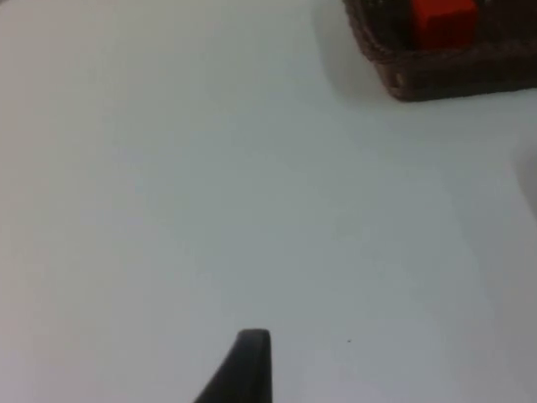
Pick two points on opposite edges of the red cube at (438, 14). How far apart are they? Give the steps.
Physical size ≈ 5.7 cm
Endpoints: (414, 17), (476, 12)
Size in pixels = √((476 - 414)² + (17 - 12)²) = 62 px
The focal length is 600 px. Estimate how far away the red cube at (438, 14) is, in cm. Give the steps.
Depth = focal length × physical size / size in pixels = 600 × 5.7 / 62 = 55.2 cm
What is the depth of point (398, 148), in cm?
54.7
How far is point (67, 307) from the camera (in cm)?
45.7
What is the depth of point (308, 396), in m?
0.40
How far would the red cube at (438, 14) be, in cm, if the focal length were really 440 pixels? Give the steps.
Depth = focal length × physical size / size in pixels = 440 × 5.7 / 62 = 40.5 cm
